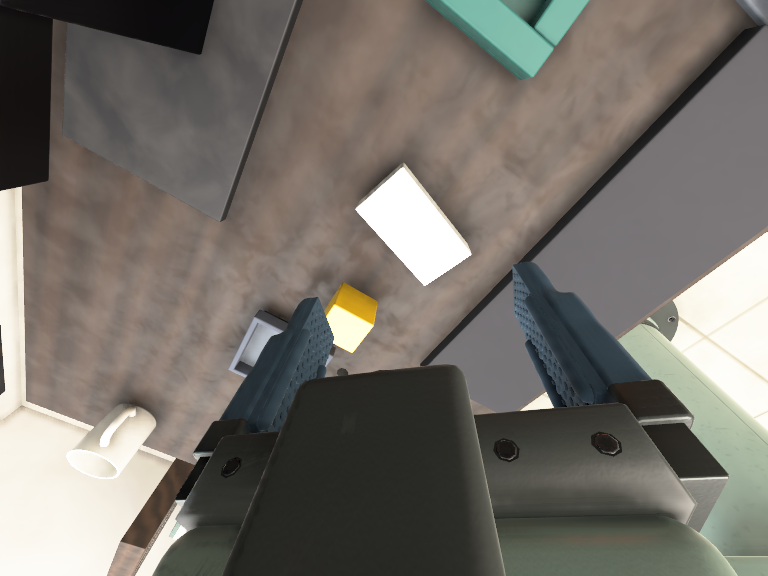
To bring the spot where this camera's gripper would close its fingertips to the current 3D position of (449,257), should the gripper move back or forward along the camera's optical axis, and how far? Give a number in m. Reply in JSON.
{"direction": "forward", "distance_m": 0.156}

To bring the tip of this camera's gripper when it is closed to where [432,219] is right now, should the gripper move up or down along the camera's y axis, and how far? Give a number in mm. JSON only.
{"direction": "up", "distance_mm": 74}

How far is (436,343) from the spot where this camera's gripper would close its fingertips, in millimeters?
263

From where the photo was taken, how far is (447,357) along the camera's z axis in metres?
0.394

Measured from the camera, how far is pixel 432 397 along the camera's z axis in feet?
0.159

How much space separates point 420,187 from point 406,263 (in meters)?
0.077

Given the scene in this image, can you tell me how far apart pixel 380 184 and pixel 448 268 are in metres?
0.108

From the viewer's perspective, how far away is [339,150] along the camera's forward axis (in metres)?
0.297

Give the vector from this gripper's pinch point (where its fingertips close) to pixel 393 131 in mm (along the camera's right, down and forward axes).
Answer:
(-7, -153, 128)

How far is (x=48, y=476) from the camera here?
1.555m

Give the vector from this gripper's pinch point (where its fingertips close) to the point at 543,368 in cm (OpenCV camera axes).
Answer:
(4.4, 2.2, -4.2)

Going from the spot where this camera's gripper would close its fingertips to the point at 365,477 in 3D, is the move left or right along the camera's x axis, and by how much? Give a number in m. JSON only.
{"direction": "left", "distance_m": 0.018}

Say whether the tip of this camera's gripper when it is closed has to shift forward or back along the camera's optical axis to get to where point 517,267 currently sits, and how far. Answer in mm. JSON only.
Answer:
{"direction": "back", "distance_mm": 19}

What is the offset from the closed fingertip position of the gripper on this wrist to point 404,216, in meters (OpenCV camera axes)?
(0.004, -0.077, 0.139)

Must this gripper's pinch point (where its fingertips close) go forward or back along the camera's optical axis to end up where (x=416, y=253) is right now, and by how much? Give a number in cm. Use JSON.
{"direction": "forward", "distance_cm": 15.7}

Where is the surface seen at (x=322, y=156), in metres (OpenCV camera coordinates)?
(-0.060, -0.128, 0.301)

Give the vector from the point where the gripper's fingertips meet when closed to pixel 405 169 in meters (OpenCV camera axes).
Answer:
(0.003, -0.114, 0.119)

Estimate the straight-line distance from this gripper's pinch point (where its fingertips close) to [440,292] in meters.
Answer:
0.216

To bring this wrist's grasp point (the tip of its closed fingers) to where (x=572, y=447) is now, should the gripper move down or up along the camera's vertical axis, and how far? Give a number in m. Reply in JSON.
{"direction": "down", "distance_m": 0.022}

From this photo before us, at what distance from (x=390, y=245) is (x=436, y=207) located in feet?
0.190
